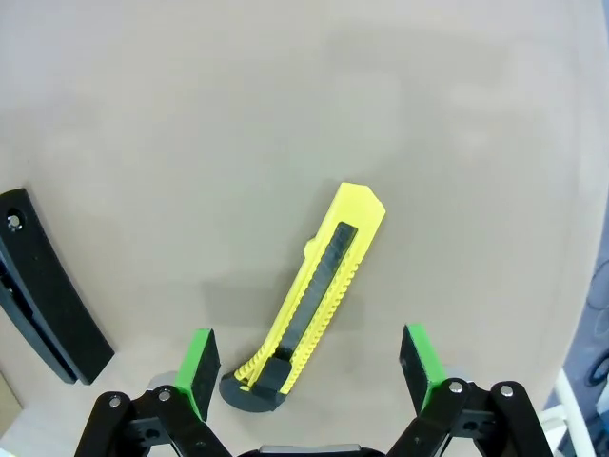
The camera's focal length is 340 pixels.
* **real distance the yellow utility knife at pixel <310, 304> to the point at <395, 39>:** 13cm.
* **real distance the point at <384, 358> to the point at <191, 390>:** 12cm.
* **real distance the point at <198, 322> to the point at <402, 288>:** 11cm.
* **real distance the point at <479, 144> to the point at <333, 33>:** 8cm.
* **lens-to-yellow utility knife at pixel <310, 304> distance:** 16cm.
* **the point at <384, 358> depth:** 18cm.
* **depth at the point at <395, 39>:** 13cm.
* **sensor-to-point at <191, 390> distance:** 10cm.
